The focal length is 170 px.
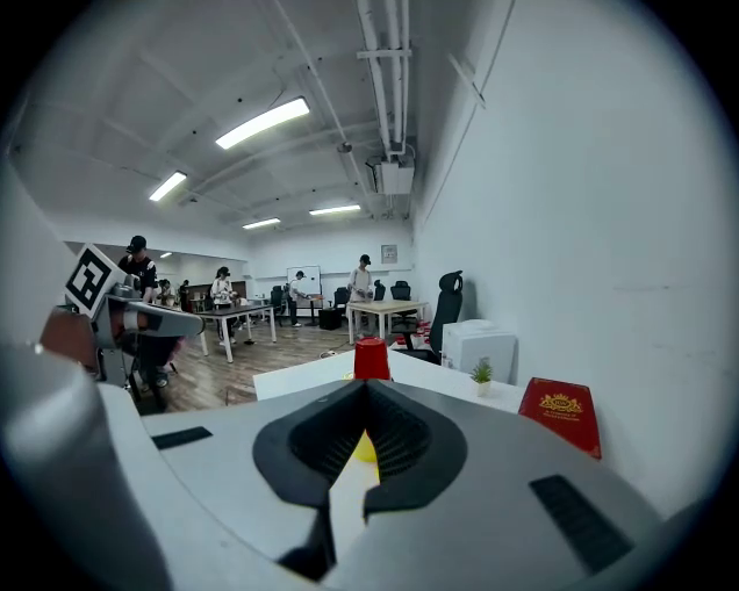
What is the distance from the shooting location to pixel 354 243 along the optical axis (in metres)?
5.32

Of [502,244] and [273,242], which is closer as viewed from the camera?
[502,244]

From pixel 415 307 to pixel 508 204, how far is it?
82.03 inches

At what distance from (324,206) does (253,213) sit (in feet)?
7.50

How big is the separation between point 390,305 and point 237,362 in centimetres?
255.2

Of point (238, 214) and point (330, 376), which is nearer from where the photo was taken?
point (330, 376)

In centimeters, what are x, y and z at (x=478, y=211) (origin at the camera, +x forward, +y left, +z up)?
(101.3, -73.7, 56.3)

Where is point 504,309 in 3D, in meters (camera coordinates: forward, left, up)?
(0.802, -0.719, -0.076)

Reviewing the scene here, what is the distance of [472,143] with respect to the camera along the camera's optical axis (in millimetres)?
862

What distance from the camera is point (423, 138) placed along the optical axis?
201.6 cm

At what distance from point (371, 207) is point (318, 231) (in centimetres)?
211.2

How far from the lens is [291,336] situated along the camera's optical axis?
12.165 ft

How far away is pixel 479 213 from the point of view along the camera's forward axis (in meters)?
1.00

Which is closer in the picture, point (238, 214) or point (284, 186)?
point (284, 186)

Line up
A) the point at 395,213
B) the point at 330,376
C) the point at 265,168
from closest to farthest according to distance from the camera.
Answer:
the point at 330,376 → the point at 265,168 → the point at 395,213

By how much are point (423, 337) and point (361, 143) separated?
295.4 centimetres

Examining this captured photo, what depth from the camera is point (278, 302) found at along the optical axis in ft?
16.40

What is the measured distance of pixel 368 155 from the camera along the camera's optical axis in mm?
2684

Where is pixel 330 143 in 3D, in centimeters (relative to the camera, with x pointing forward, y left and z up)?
(227.4, 62.3, 247.3)

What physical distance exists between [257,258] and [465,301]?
6.82m

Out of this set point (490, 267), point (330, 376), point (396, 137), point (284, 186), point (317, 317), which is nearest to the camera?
point (330, 376)

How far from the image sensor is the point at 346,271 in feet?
17.73

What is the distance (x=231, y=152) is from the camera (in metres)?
2.14
